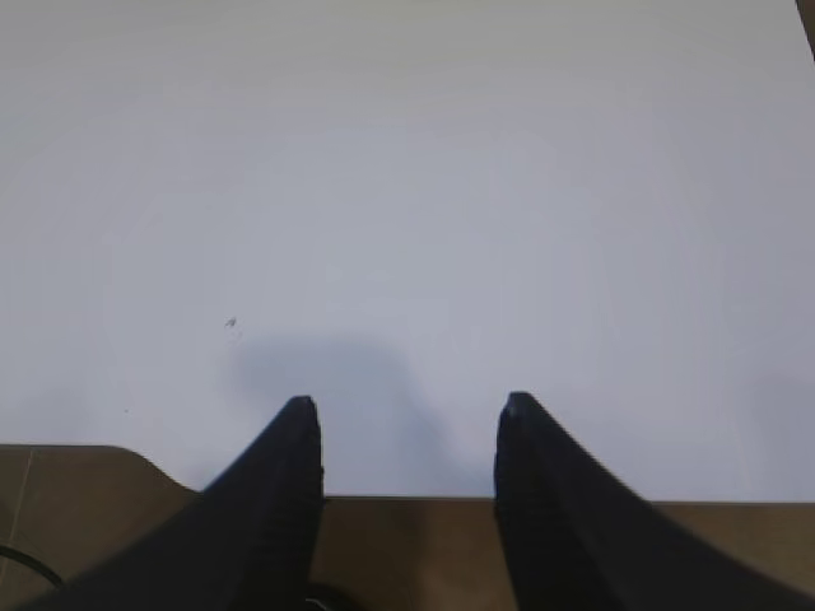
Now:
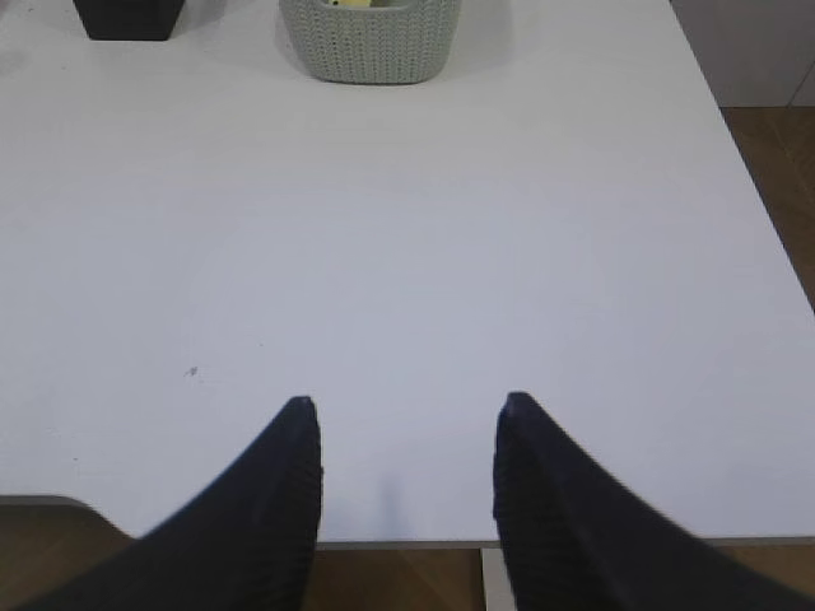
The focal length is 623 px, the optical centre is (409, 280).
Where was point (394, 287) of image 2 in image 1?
[431, 235]
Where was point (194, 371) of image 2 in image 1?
[233, 322]
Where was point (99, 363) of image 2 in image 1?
[139, 316]
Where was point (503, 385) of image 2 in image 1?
[543, 344]
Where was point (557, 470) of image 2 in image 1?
on the gripper
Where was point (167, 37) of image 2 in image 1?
out of view
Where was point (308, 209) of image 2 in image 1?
[341, 146]
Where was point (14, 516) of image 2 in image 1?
[71, 464]
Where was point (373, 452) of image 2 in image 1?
[411, 412]
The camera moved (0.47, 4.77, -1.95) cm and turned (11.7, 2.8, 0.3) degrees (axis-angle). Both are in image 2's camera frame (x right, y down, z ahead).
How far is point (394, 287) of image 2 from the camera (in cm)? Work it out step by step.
In image 1: (431, 235)
Lens distortion: small
Without the rotation = (431, 235) rotated by (-11.7, -2.8, -0.3) degrees = (401, 363)
Shift in y = 363 - 287 = 76 px
Pixels from centre = 363 - 280 = 83 px
Depth = (focal length × move down - pixels from centre × move ahead) / shift = (623 × 4.77 - 83 × (-1.95)) / 76 = (2971.71 - (-161.85)) / 76 = 3133.56 / 76 = 41.2 cm
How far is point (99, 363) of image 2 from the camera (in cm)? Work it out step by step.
In image 1: (139, 316)
Lens distortion: small
Without the rotation = (139, 316) rotated by (-11.7, -2.8, -0.3) degrees = (92, 451)
Shift in y = 451 - 363 = 88 px
Pixels from centre = 451 - 280 = 171 px
Depth = (focal length × move down - pixels from centre × move ahead) / shift = (623 × 4.77 - 171 × (-1.95)) / 88 = (2971.71 - (-333.45)) / 88 = 3305.16 / 88 = 37.6 cm
